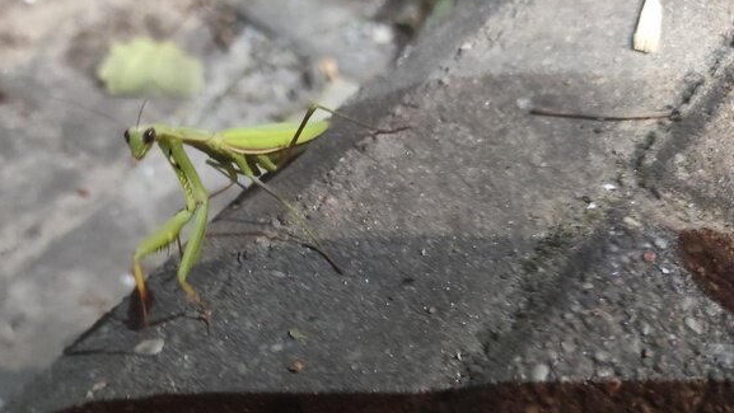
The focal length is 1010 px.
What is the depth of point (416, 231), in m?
0.198
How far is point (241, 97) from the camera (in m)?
0.340
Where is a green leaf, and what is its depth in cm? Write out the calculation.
Pixel: (150, 70)
Edges: (99, 66), (202, 74)
Apparent size = √((202 - 99)² + (74 - 66)²) = 103 px
Actual size ≈ 3.5 cm
Depth = focal length × actual size / apparent size = 1010 × 3.5 / 103 = 34.3 cm
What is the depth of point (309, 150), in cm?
22.7
